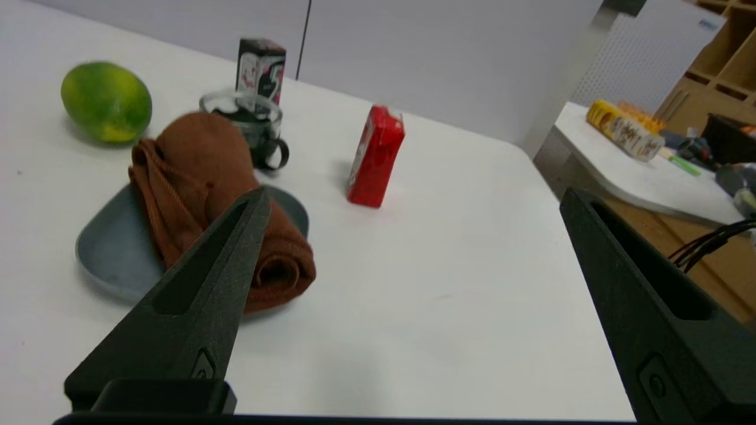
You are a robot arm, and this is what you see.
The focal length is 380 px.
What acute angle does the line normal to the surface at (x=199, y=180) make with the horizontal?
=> 59 degrees
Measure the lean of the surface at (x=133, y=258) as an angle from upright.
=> 87 degrees
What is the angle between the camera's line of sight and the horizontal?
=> 34 degrees
